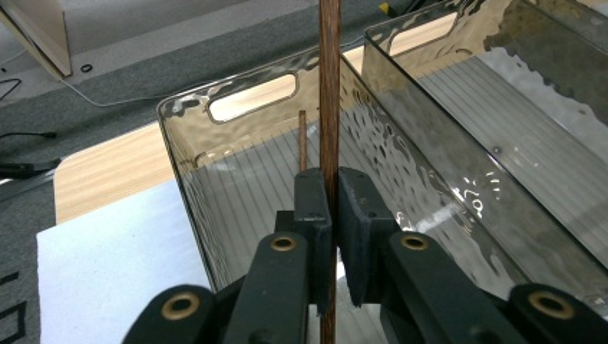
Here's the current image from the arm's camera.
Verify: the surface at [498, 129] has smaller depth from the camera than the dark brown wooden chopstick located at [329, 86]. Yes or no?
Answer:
No.
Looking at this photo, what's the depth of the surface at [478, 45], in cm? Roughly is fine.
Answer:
35 centimetres.
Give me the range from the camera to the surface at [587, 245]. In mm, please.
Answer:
241 millimetres.
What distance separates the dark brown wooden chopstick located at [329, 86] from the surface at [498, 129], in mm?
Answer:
282 millimetres.
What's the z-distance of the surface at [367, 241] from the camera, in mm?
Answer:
75 millimetres.
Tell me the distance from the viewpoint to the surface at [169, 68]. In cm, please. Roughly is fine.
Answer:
137 centimetres.
